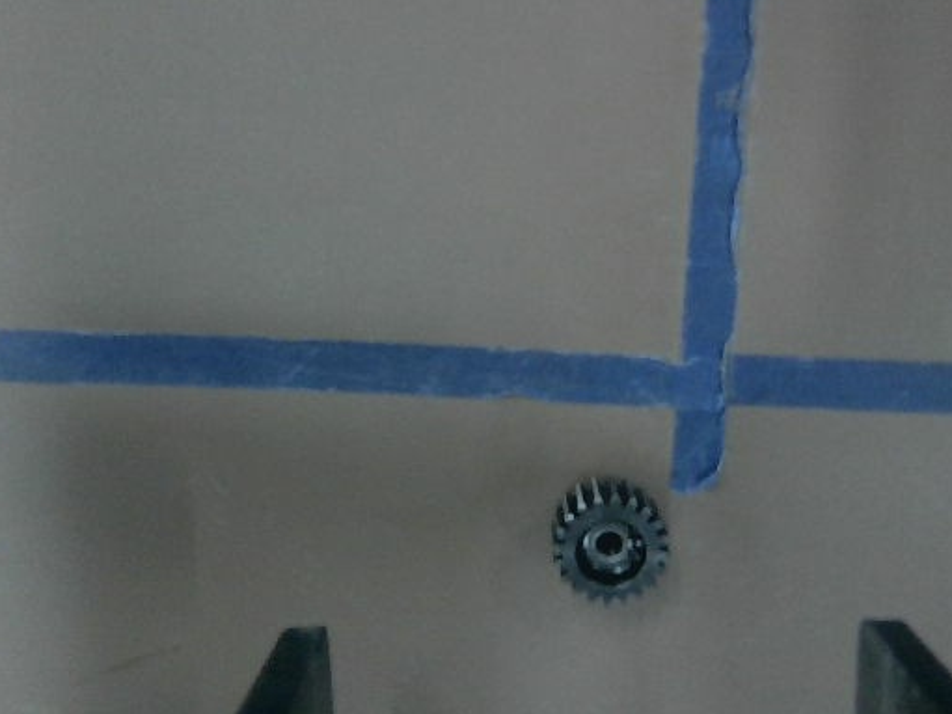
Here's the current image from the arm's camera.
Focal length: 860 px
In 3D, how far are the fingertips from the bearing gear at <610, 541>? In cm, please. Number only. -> 1.9
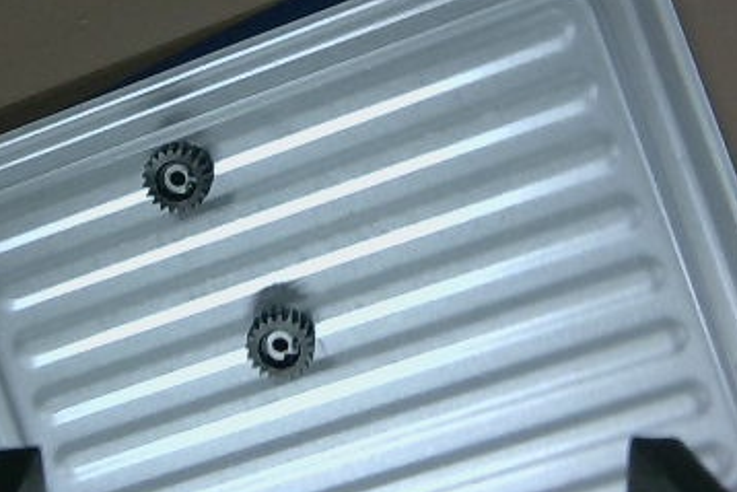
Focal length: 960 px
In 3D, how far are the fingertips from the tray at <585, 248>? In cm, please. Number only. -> 16.5
